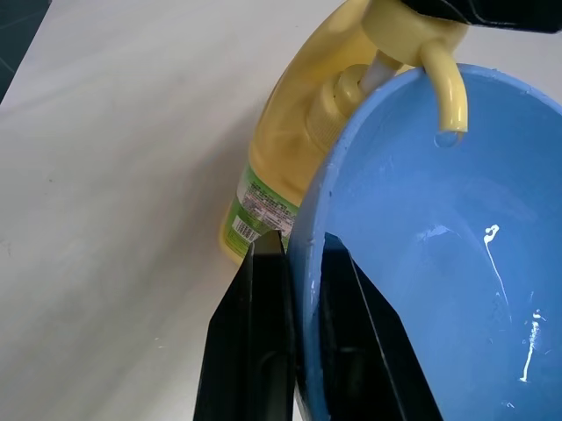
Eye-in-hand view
Operator: Give me the depth of the yellow spout at (448,92). Use inches.
Robot: Somewhere near 3.2 in.
Operator: How far off is the yellow spout at (448,92) from point (493,341) (inches)?
Robot: The distance is about 4.6 in.
Operator: please estimate depth for point (312,311)
Use inches.
Robot: It's roughly 2.5 in from the lens.
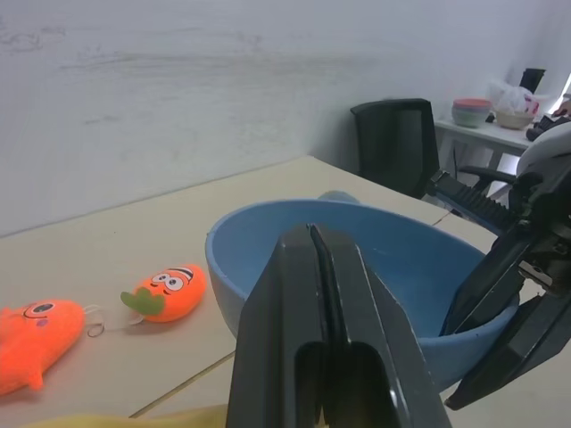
Operator: Give me the depth of point (87,33). Use inches.
Robot: Somewhere near 19.8 in.
Operator: How far off is point (475,350) from point (278,106) (inches)?
Robot: The distance is about 28.7 in.
Operator: please estimate depth for point (506,115)
Use inches.
Robot: It's roughly 40.9 in from the lens.
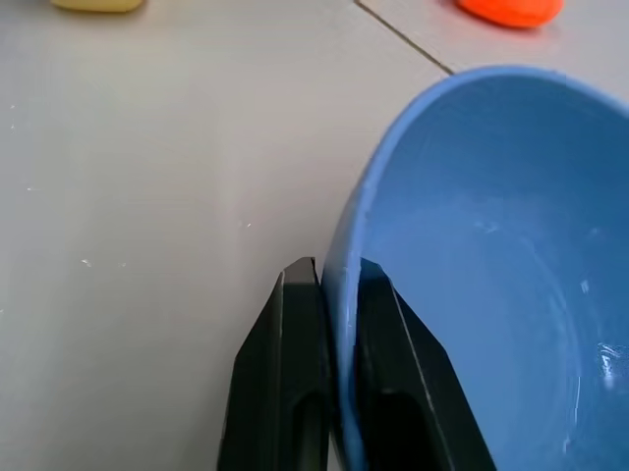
Operator: Give me the depth of the bowl at (492,255). Use inches.
Robot: Somewhere near 5.5 in.
Operator: How far off is the bowl at (492,255) from point (487,78) (inches)?
Robot: The distance is about 3.0 in.
Operator: please estimate depth for point (554,372)
Use inches.
Robot: It's roughly 5.5 in from the lens.
